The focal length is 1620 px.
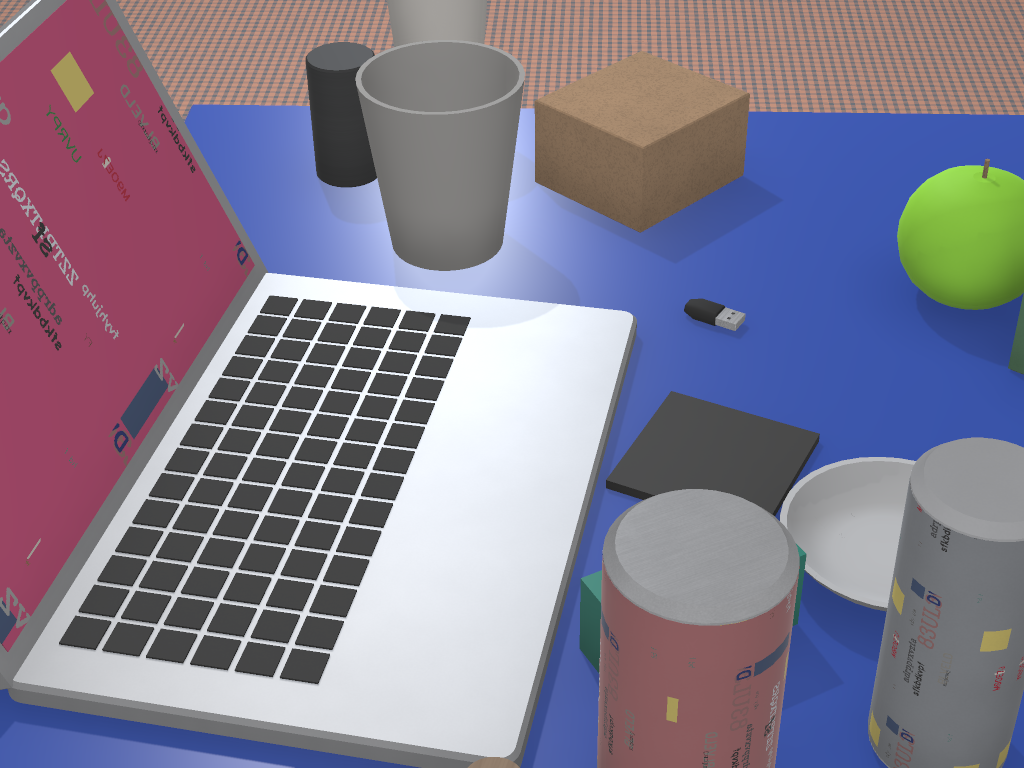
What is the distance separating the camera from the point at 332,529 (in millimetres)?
715

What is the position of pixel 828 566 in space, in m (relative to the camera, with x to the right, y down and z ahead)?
(0.138, 0.079, 0.703)

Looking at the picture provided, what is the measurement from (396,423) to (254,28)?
8.430ft

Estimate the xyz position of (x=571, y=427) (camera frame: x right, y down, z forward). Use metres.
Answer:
(0.028, 0.021, 0.773)

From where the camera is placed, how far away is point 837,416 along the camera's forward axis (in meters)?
0.796

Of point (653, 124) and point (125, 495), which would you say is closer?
point (125, 495)

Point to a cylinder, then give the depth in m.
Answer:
[339, 115], 0.956 m

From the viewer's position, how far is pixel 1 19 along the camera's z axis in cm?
325.2

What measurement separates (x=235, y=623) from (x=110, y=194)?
9.02 inches

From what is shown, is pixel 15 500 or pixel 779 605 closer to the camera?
pixel 779 605

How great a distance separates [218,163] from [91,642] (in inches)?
16.87

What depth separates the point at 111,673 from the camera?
0.649 meters

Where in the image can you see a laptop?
(264, 447)

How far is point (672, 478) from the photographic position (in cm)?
75.2

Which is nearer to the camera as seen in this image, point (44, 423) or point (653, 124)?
point (44, 423)

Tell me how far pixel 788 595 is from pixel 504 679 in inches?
6.08

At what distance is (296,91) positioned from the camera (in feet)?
9.752

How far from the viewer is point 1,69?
71.7cm

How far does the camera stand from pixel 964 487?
0.546m
